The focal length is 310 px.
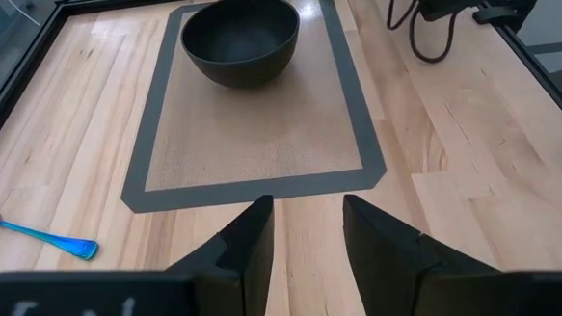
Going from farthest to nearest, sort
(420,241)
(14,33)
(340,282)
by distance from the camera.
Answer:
(14,33) > (340,282) > (420,241)

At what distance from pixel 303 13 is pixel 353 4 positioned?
0.087 m

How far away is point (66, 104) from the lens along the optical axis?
1.484ft

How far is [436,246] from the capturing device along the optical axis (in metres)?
0.068

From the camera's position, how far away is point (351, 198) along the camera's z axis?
0.329 ft

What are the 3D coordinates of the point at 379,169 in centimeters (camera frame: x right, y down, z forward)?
(10.7, 1.2, 33.9)

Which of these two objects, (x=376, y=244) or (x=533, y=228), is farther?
(x=533, y=228)

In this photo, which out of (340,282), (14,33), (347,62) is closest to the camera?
(340,282)

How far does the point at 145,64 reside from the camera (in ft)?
1.604

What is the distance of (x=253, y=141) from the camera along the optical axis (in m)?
0.378

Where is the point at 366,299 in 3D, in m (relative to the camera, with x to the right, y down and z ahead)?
(0.024, 0.039, 0.085)

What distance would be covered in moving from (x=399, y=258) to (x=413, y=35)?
0.462m

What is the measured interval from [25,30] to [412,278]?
10.540 ft

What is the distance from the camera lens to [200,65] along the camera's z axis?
1.201 ft

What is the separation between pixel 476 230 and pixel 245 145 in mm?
255

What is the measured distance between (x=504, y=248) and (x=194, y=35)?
419 millimetres

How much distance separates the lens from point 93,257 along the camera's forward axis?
31.2 cm

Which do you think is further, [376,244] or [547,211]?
[547,211]

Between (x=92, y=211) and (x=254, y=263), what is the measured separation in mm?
343

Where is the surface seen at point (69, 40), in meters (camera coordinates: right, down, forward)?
(-0.376, -0.208, 0.551)

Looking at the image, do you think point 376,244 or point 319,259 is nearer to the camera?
point 376,244

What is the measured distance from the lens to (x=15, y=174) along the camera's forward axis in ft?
1.264

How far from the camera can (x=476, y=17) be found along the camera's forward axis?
0.468 m
